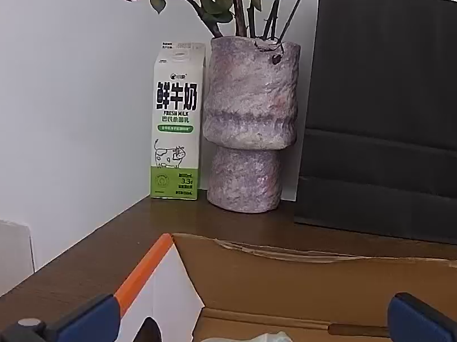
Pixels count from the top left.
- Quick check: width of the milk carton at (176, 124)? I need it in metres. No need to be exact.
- Around 0.07 metres across.
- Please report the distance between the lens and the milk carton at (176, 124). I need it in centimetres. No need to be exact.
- The milk carton at (176, 124) sits about 60 centimetres away.
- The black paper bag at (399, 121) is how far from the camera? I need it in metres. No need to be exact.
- About 0.52 metres from the camera.
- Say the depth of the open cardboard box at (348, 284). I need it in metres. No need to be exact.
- It's 0.32 metres away.
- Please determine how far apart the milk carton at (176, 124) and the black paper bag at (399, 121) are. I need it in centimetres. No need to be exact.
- I'd say 31 centimetres.
